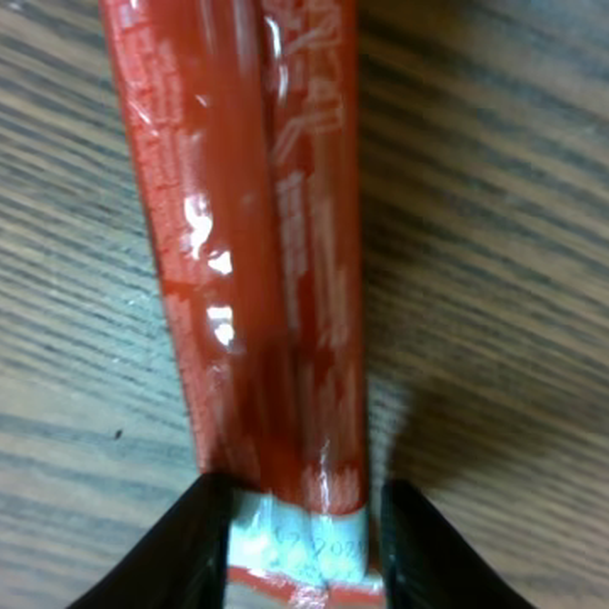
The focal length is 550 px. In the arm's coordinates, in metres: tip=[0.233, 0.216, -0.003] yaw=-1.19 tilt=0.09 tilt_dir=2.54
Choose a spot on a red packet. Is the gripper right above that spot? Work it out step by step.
Red packet: pixel (234, 66)
Spot straight below the gripper: (308, 503)
Offset right in the image: about -0.009 m
Offset up in the image: about 0.070 m
Image right, in the arm's axes = (cos(yaw), sin(yaw)) = (cos(-1.19), sin(-1.19)) = (0.372, -0.928)
Image up, in the arm's axes = (-sin(yaw), cos(yaw)) = (0.928, 0.372)
Move = offset right * image right + offset up * image up = -0.009 * (0.372, -0.928) + 0.070 * (0.928, 0.372) = (0.062, 0.034) m
Target = tip + move = (0.233, 0.216) + (0.062, 0.034) = (0.295, 0.250) m
Distance to move = sqrt(0.062^2 + 0.034^2) = 0.071 m
Lined up (within 0.02 m)? 0.071 >= 0.02, so no
